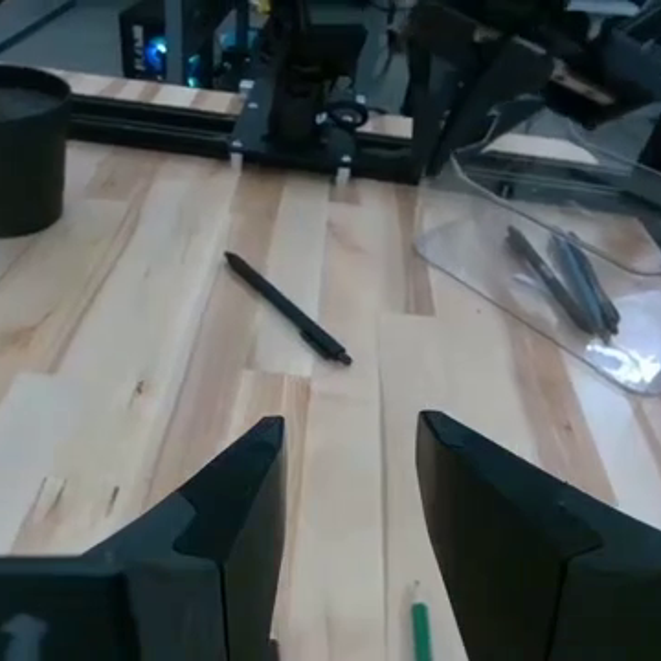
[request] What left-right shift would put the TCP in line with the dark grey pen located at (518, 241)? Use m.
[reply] right: 0.153m
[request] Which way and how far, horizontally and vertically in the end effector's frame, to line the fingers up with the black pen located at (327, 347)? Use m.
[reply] right: 0.011m / down: 0.088m
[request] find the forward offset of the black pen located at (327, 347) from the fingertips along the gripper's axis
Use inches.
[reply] around 10.8in
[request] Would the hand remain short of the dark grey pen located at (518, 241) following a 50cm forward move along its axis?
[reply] no
